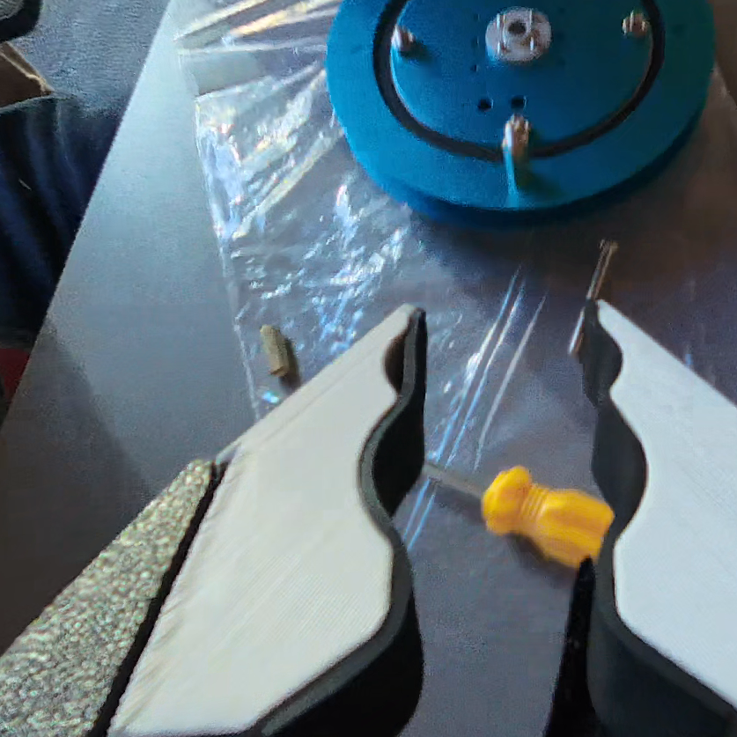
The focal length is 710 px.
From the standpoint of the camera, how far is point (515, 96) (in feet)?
0.693

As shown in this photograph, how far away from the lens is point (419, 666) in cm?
7.8

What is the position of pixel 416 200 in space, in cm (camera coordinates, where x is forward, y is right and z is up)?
(21.4, 1.7, 5.0)

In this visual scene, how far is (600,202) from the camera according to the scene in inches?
7.77

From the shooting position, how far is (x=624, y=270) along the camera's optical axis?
8.20 inches

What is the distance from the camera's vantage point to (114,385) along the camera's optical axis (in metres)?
0.243

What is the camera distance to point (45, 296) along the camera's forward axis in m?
0.488

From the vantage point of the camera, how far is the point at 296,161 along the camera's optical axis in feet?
0.842

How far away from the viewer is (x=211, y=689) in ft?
0.228

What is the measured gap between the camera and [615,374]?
0.109 metres
